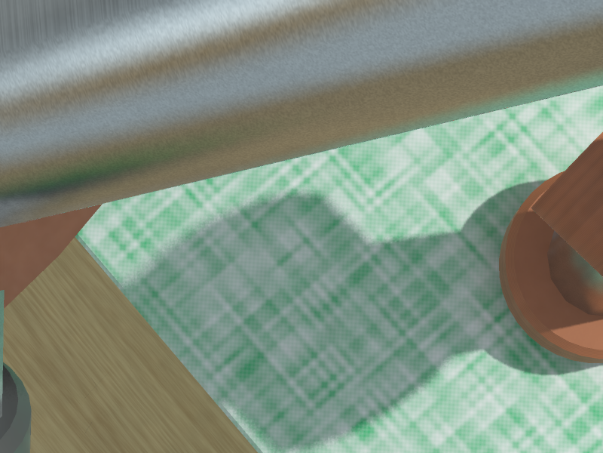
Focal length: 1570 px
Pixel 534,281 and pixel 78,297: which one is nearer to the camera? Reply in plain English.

Should be pixel 534,281.

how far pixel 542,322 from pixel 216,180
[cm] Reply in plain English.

About 18.5 cm apart.

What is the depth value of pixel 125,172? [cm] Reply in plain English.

Somewhere near 27.0 cm.

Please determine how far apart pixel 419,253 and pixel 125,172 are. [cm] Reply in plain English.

Roughly 55.6 cm.

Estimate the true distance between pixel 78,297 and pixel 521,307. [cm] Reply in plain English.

Just about 95.5 cm.

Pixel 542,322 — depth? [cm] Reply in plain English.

It's roughly 77.7 cm from the lens.

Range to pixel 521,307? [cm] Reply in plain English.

78.1 cm, roughly.

